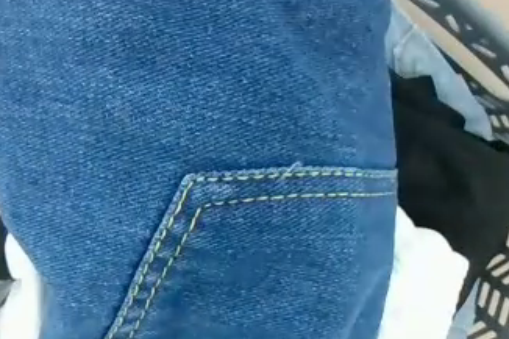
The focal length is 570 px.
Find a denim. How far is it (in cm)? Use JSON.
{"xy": [178, 72], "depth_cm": 12.4}
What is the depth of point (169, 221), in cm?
13.6
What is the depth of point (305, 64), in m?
0.140
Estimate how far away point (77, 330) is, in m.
0.152
